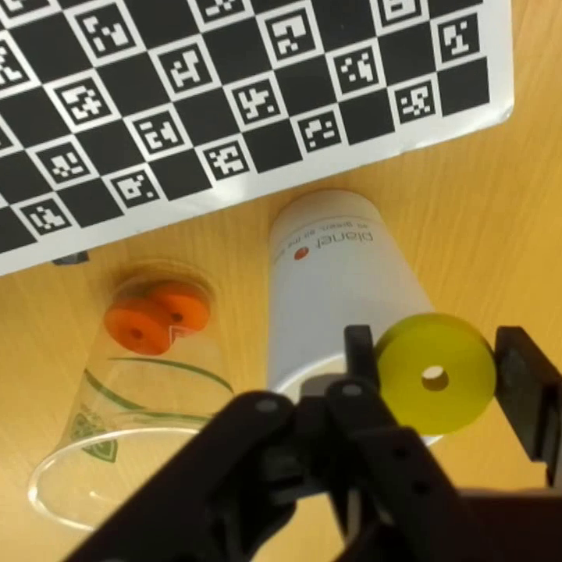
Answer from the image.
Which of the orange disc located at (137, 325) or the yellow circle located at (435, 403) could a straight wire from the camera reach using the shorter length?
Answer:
the yellow circle
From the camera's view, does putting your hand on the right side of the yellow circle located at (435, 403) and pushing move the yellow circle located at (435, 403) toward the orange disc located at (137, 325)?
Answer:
yes
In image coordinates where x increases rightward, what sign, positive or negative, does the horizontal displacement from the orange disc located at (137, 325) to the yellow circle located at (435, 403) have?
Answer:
positive
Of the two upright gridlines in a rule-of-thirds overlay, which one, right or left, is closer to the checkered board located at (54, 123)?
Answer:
left
